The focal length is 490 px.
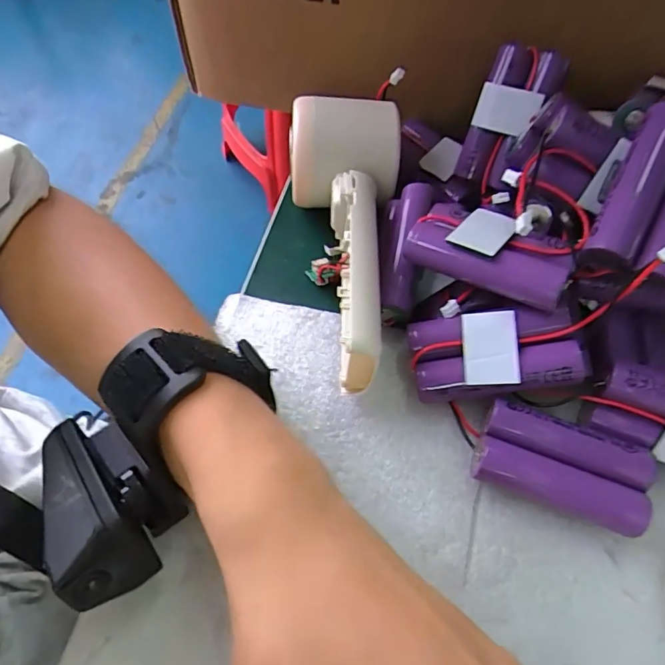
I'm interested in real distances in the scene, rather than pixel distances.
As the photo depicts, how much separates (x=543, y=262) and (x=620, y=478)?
9.0 centimetres

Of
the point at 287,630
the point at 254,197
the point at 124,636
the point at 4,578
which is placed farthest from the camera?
the point at 254,197

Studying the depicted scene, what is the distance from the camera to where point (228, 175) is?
1.308 metres

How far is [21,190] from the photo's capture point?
224 mm

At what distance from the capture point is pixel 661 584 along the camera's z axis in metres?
0.188

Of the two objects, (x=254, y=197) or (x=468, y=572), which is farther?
(x=254, y=197)

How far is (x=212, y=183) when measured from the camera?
1343 mm

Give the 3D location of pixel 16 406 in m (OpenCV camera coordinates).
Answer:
(-0.244, 0.057, 0.381)

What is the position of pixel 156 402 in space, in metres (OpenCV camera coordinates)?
(-0.058, 0.023, 0.161)

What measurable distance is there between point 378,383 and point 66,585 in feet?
0.452

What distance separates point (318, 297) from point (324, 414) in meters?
0.064

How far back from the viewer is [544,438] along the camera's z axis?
199mm

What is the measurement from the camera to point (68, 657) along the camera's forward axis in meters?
0.176

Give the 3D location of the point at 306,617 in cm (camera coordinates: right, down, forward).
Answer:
(-0.7, 7.0, 12.2)

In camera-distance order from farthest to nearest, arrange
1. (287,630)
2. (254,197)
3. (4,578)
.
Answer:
(254,197) > (4,578) > (287,630)

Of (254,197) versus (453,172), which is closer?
(453,172)

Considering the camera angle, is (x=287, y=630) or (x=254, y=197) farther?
(x=254, y=197)

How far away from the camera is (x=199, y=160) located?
1.331 meters

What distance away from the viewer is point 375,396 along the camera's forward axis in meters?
0.222

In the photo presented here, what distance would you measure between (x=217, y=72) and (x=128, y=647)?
1.026 ft

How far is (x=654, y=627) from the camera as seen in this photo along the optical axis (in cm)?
18.2

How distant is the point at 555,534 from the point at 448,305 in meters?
0.102

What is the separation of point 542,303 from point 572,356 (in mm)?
25
